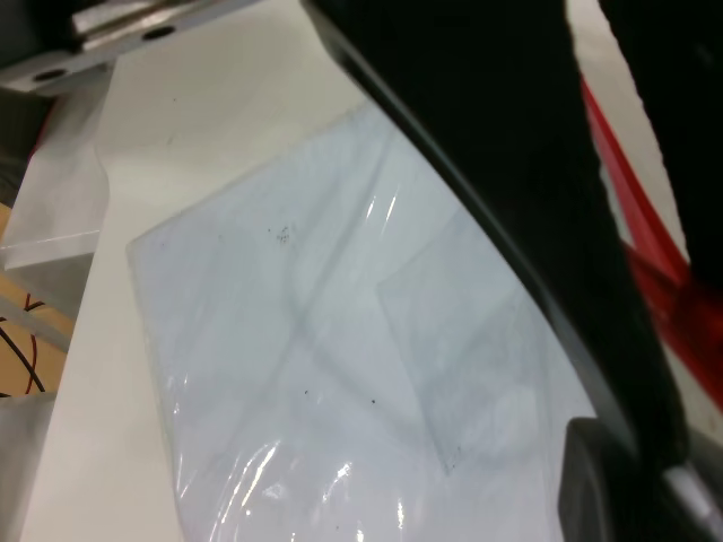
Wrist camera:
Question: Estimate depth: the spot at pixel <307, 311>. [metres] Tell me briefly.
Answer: The distance between the lens and the spot at pixel <307, 311> is 0.31 m.

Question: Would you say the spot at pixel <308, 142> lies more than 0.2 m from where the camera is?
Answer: yep

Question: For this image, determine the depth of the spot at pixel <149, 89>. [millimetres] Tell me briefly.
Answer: Looking through the camera, the spot at pixel <149, 89> is about 457 mm away.

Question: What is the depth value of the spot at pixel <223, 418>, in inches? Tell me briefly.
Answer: From the lens, the spot at pixel <223, 418> is about 12 in away.

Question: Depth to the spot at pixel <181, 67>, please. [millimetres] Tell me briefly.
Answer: The z-distance from the camera to the spot at pixel <181, 67> is 454 mm.

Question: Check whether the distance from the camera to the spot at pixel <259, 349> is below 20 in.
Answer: yep

